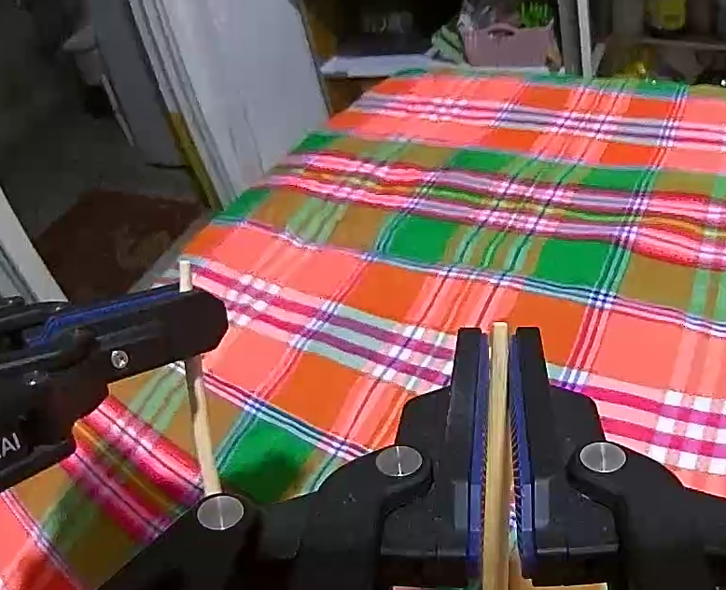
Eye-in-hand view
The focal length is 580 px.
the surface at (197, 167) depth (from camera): 156 cm
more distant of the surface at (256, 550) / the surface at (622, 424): The surface at (622, 424)
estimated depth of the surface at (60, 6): 253 cm
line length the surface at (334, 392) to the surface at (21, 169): 299 cm
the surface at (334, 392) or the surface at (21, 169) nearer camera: The surface at (334, 392)
